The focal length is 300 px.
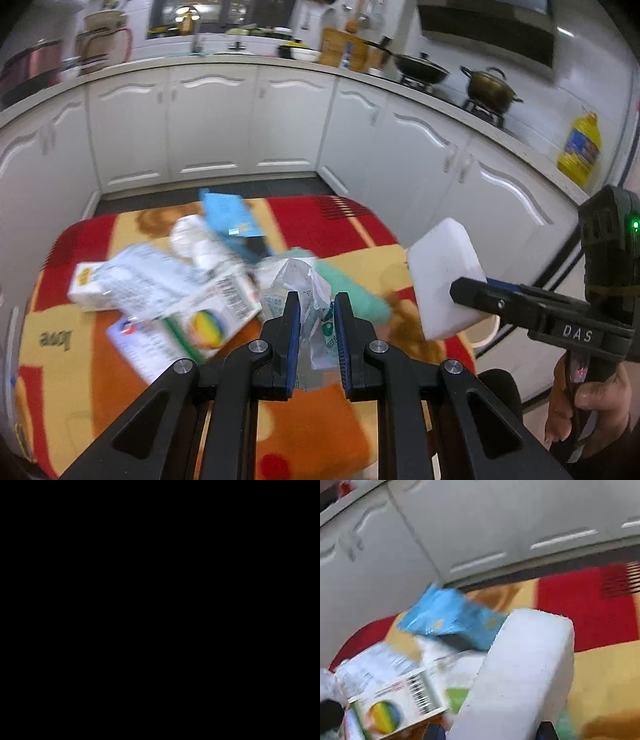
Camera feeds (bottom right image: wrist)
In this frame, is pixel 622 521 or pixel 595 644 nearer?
pixel 595 644

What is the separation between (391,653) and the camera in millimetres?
355

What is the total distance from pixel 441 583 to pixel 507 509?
0.558 m

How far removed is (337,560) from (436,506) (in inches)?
23.43

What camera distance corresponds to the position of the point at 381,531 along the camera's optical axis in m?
1.271

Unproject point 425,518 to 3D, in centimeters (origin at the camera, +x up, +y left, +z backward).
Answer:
(46.3, 26.9, -145.0)

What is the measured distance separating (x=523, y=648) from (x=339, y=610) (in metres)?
0.978

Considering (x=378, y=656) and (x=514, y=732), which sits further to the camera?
(x=378, y=656)

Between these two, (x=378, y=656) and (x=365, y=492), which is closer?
(x=378, y=656)

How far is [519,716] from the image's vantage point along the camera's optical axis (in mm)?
103

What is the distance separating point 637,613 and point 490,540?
1238 mm

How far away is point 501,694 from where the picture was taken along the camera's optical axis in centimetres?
10.8

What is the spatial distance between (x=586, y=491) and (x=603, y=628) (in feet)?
3.686

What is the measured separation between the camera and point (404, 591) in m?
1.335

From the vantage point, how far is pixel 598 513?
126.9 cm

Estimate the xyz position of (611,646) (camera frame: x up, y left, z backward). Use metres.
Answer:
(-0.032, -0.128, -0.274)

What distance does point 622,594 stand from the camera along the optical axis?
0.326 metres

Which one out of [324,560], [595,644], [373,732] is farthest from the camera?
[324,560]

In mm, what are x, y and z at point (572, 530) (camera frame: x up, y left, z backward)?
(387, -429, -1352)

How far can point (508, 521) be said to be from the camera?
1.391 meters

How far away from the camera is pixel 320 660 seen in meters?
0.835

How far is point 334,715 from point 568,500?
52.48 inches

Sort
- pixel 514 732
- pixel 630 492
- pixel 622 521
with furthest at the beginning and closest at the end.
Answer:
1. pixel 622 521
2. pixel 630 492
3. pixel 514 732
